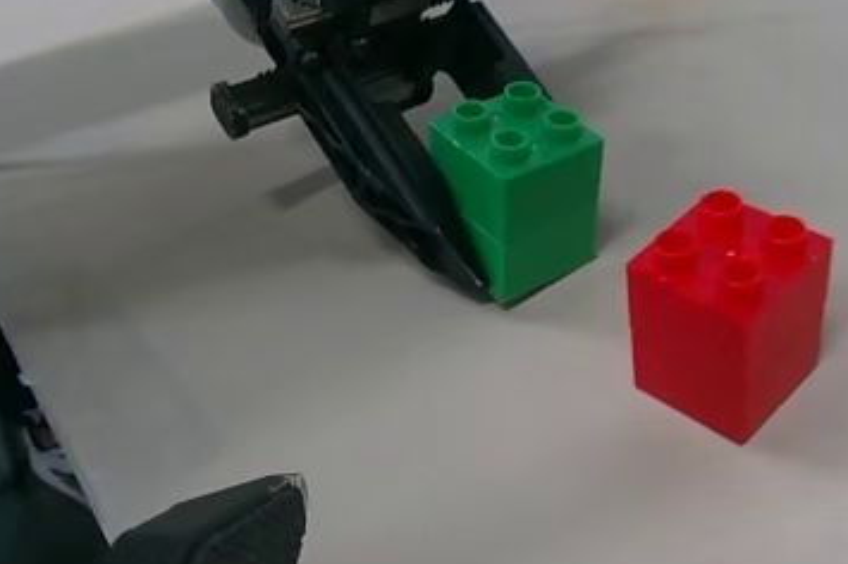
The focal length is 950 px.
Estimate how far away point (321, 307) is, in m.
0.243
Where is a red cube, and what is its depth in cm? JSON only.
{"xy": [729, 287], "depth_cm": 17.6}
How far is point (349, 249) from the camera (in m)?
0.257
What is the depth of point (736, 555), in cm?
18.1
